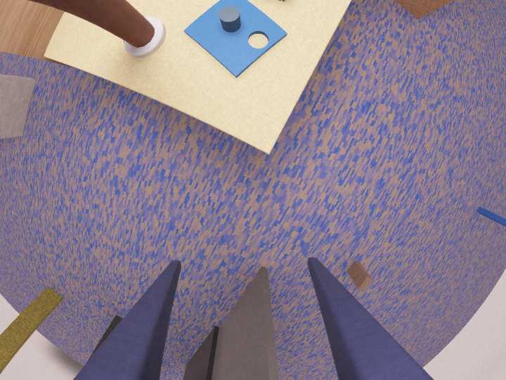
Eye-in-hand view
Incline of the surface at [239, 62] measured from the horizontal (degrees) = 0
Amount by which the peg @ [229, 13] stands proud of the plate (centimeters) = 4.4
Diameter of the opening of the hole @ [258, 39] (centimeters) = 3.8
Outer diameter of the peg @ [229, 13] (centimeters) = 3.5
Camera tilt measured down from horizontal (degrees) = 75
